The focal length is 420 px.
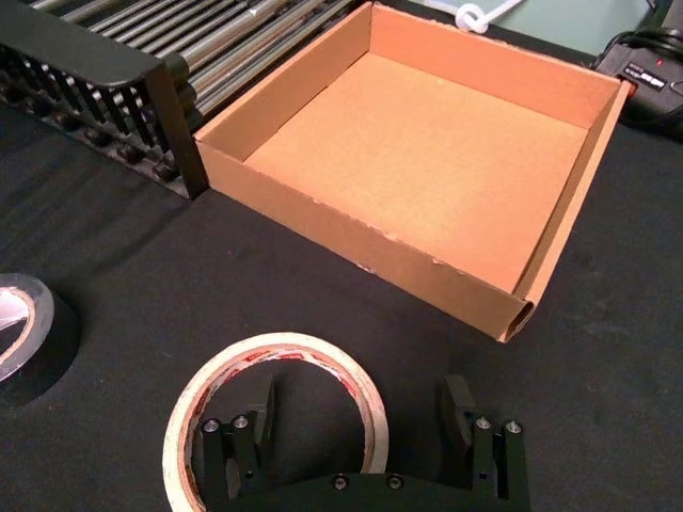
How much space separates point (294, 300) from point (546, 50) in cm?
32.0

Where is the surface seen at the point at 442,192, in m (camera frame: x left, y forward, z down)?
(-0.062, 0.264, -0.044)

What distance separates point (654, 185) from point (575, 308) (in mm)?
121

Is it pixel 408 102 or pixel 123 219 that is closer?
pixel 123 219

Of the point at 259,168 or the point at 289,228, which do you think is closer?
the point at 289,228

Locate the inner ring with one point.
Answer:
[278,354]

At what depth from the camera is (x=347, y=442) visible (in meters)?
0.18

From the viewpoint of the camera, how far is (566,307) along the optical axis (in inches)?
8.60

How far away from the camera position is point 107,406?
0.19 m

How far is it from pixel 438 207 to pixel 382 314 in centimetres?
8.2

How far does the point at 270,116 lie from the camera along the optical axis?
0.927 feet

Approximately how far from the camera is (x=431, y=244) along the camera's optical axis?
9.48 inches

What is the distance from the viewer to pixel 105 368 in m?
0.20

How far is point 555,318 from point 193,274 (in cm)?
19.3

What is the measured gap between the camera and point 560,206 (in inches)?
9.23

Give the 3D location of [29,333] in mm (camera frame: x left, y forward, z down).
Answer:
(138, 183, 31)

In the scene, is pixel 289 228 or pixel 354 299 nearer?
pixel 354 299

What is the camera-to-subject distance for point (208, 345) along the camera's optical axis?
206mm
